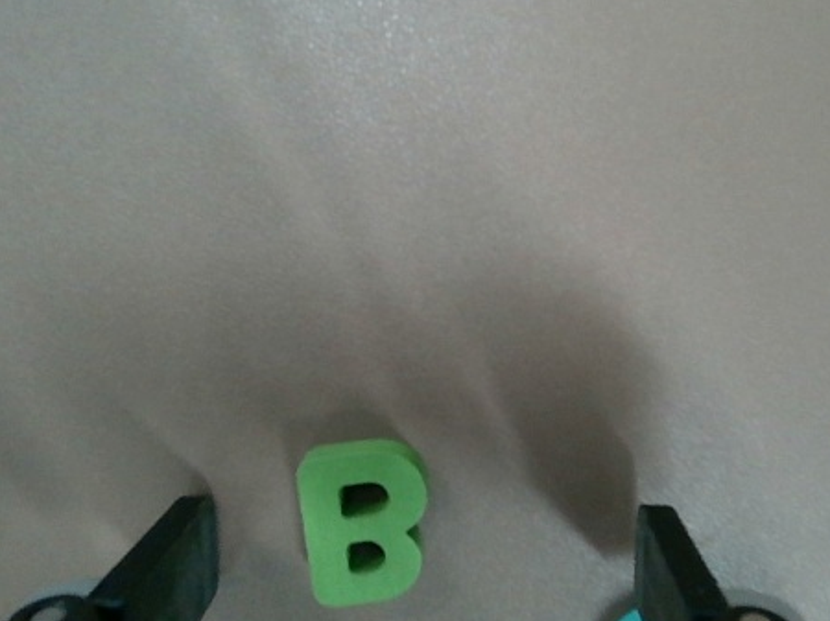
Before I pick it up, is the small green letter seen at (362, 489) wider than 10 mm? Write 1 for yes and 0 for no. 1
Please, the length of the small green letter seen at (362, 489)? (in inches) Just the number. 1.3
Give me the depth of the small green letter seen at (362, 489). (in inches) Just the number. 5.7
